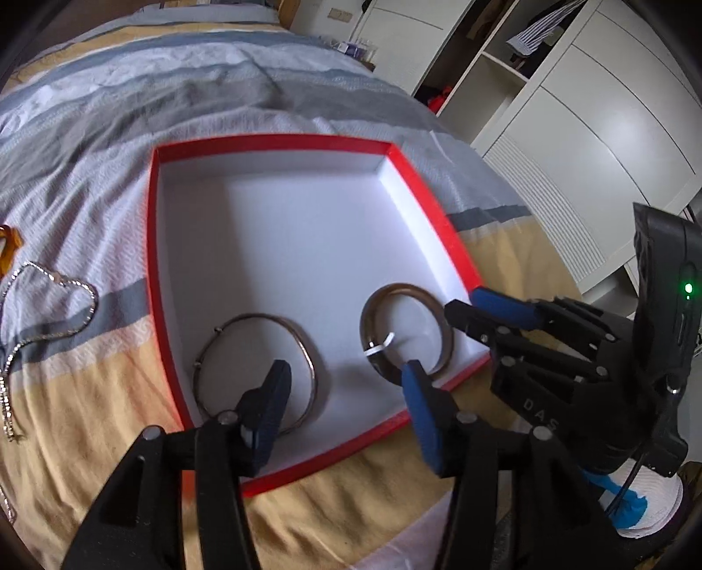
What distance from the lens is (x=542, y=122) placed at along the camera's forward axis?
27.12 inches

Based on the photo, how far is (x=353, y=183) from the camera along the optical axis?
0.23 metres

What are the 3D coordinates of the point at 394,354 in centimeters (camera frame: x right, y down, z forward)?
(3.1, 3.9, 17.4)

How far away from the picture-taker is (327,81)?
1.257 feet

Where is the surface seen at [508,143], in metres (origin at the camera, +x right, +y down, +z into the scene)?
(0.681, -0.646, 0.857)

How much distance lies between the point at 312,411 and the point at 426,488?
9.0 centimetres

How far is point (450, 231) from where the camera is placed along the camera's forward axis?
0.20 meters

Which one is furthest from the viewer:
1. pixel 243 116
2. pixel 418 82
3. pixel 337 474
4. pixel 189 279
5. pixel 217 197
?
pixel 418 82

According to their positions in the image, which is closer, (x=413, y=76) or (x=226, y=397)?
(x=226, y=397)

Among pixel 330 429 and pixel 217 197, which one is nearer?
pixel 330 429

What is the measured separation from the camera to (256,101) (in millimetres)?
247

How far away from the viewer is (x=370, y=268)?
198 mm

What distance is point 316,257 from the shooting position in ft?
0.61

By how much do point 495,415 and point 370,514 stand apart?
12.3 cm

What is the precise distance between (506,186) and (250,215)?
459mm

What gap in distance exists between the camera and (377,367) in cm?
16.2

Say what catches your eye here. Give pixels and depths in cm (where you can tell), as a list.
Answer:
- brown bangle (405,289)
- thin metal bangle (254,319)
- red box (272,143): 17.5 cm
- silver chain (94,301)
- white wardrobe (570,153)

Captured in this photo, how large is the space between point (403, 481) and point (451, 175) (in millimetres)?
346
